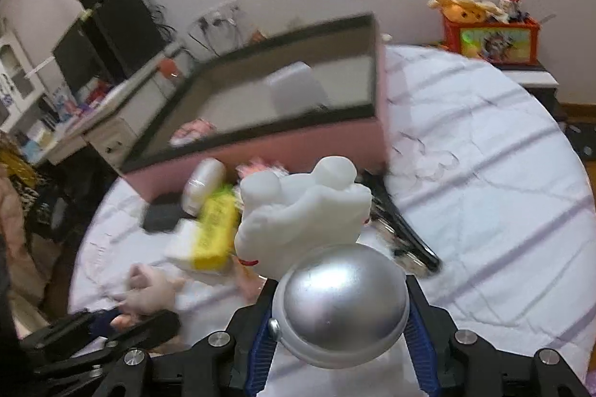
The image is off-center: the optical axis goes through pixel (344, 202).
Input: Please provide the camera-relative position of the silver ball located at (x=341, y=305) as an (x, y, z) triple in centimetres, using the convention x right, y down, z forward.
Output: 0.0, 2.7, 8.2
